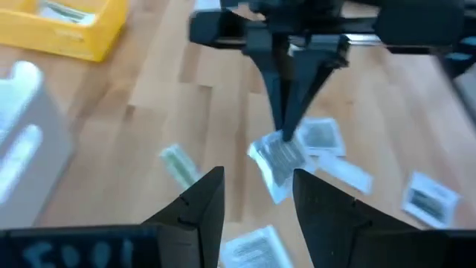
Report the depth value at the small white packet at column 430, row 199. Measure in inches.
9.9 inches

Check whether the small white packet at column 430, row 199 lies right of the TCP.
yep

In the gripper's own coordinates, how far up or down is the small white packet at column 430, row 199 from its approach axis in inches?
down by 3.7 inches

